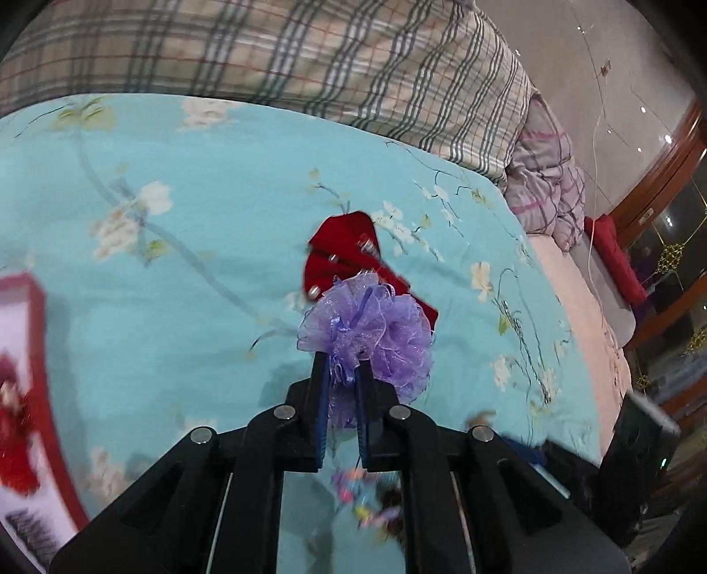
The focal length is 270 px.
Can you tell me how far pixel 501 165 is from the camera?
50.6cm

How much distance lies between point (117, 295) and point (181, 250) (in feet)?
0.200

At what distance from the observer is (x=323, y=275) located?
0.696 ft

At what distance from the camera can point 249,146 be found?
23.1 centimetres

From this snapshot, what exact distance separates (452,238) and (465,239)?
0.031 metres

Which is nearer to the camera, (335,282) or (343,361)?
(343,361)

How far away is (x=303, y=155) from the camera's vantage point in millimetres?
258

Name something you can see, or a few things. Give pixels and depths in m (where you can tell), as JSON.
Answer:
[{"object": "red velvet bow", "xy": [340, 252], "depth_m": 0.216}, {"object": "plaid pillow", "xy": [309, 58], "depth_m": 0.242}, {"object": "red-rimmed white tray", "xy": [38, 309]}]

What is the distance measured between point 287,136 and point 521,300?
38.5 cm

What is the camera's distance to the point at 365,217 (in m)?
0.233

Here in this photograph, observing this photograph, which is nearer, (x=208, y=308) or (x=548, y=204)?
(x=208, y=308)

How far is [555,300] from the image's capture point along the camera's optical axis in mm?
422

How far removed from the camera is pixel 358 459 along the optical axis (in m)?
0.166

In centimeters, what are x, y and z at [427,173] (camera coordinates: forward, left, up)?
(36.6, -13.0, 17.3)

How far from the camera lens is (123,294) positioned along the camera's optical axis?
150 mm

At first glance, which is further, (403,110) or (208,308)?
(403,110)

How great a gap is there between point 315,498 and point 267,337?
0.120 metres

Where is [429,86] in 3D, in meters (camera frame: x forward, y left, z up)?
(0.345, -0.148, 0.338)
